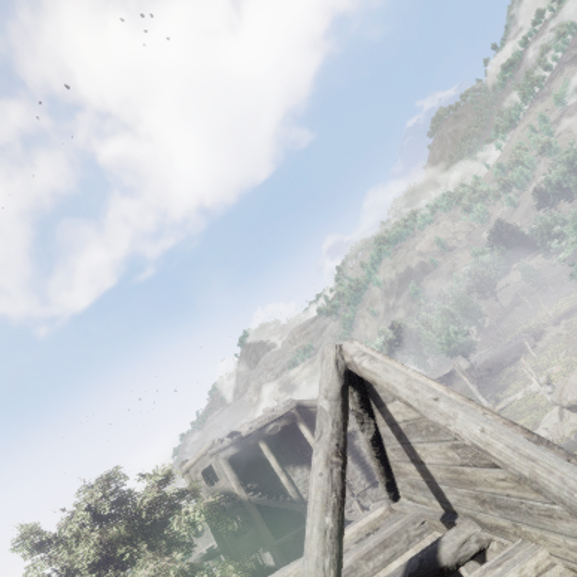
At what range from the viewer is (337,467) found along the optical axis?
6127mm

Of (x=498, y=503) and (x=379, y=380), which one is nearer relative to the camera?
(x=498, y=503)

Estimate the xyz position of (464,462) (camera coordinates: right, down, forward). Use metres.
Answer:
(2.09, 2.17, 5.89)

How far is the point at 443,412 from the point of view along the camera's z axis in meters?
5.35

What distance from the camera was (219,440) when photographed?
2499 centimetres

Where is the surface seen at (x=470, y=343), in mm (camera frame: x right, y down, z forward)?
(25986, 8987, 73744)

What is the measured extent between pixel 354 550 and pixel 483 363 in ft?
191

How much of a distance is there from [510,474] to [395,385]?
5.39 feet

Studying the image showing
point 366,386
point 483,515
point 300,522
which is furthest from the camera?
point 300,522

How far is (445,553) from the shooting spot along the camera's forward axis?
657cm

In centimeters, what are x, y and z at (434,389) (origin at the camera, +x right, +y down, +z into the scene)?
(165, 123, 569)

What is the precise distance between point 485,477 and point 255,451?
22.1 m

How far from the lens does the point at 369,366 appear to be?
267 inches

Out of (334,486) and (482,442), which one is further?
(334,486)

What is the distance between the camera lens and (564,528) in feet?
14.9

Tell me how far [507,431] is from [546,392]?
3294cm

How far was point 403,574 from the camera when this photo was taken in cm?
653

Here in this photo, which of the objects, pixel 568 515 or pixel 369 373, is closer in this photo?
pixel 568 515

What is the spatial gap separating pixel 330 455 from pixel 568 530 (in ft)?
8.67

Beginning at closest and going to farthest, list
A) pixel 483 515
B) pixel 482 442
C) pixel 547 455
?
pixel 547 455 < pixel 482 442 < pixel 483 515

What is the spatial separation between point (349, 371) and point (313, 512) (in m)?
2.32

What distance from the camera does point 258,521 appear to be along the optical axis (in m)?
22.7

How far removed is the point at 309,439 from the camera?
24.2 metres
